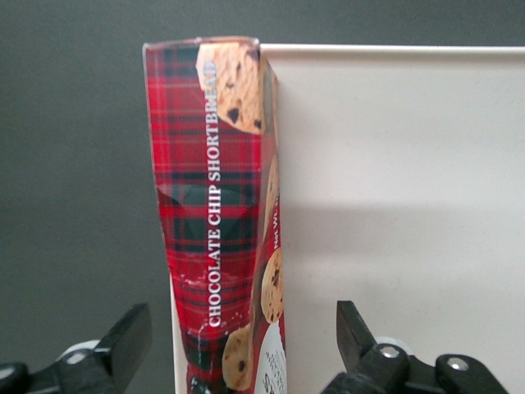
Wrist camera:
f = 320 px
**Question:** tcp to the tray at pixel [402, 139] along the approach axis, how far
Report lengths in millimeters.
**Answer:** 39 mm more.

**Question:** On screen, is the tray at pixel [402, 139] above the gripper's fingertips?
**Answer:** Yes.

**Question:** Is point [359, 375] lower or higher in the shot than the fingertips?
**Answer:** In the shot, point [359, 375] appears lower than the fingertips.

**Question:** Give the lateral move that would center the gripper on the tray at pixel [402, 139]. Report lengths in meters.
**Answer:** Estimate: 0.094 m to the right.

